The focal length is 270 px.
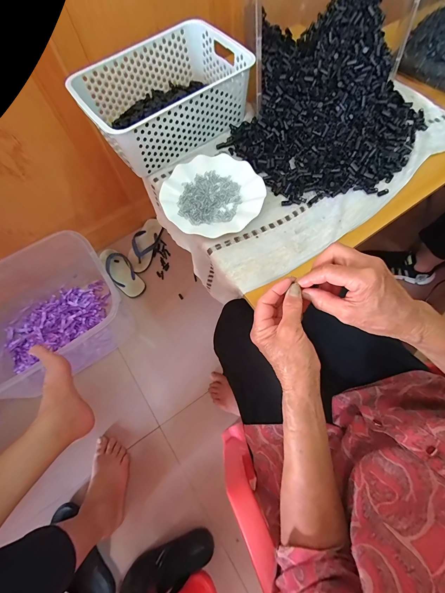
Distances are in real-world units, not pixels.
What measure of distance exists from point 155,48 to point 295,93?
29.8cm

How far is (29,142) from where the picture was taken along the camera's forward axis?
2.131 feet

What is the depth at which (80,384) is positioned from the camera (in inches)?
31.58

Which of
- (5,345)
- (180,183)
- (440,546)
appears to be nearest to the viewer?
(440,546)

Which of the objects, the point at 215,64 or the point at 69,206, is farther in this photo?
the point at 69,206

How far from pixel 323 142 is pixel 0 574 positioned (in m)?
0.898

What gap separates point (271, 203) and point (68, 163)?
598 mm

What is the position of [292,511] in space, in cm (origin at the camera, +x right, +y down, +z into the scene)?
(7.7, 23.7, 29.7)

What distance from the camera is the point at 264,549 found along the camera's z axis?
0.324 metres

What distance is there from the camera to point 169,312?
97.2cm

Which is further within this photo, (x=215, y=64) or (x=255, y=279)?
(x=215, y=64)

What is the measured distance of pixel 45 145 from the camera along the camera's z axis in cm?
67.2

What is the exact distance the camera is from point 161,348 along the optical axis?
937 millimetres

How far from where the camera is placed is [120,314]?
0.934 metres

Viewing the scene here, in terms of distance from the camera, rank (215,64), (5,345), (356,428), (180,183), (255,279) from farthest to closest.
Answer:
(5,345)
(215,64)
(180,183)
(255,279)
(356,428)

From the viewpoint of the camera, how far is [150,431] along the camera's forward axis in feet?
2.679

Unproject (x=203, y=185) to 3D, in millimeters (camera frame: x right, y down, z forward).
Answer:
(-36, -213, 519)

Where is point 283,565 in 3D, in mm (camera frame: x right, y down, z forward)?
(64, 283, 285)

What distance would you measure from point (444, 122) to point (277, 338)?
0.621 m

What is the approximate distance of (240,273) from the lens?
0.458 meters

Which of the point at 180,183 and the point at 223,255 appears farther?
the point at 180,183

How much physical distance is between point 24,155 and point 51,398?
1.907ft

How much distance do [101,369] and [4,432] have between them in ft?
1.145
